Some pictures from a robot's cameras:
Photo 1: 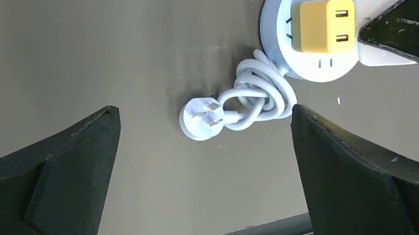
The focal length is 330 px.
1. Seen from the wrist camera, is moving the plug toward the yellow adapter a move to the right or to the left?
Right.
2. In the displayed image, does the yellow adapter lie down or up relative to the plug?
Up.
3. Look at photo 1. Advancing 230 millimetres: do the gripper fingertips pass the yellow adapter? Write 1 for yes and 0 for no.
1
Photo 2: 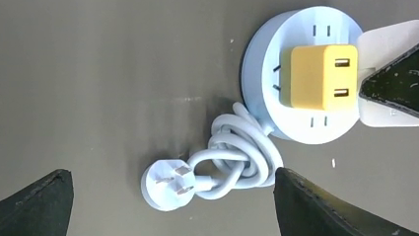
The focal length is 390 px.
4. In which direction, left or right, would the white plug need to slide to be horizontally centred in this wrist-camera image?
Left.
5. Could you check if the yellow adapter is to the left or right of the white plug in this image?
Left.
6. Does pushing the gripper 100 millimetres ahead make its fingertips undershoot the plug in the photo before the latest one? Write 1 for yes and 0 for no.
0
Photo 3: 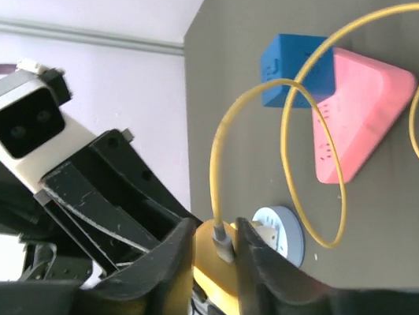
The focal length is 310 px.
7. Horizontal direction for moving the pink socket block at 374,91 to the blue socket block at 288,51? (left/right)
Left.
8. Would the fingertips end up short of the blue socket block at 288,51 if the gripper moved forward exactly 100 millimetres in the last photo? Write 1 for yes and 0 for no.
1
